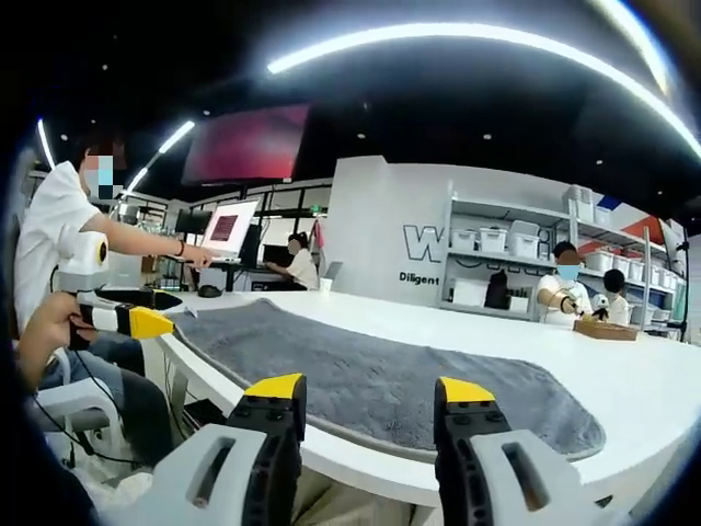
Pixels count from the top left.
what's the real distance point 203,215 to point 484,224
approx 12.3 feet
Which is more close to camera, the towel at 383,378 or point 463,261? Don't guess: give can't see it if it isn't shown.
Should be the towel at 383,378.
